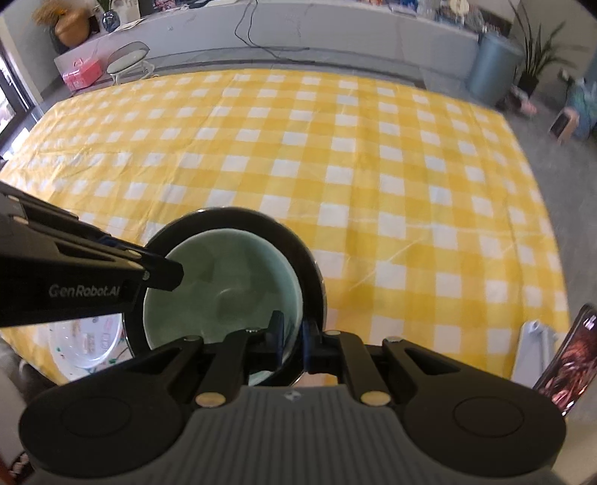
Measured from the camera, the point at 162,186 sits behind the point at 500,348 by 0.10 metres.
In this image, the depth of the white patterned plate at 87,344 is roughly 0.20 metres.
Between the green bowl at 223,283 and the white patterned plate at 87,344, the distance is 0.17 metres.
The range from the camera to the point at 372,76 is 1.14 metres.
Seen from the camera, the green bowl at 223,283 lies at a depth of 0.17 metres.
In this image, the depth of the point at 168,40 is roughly 1.25 metres.
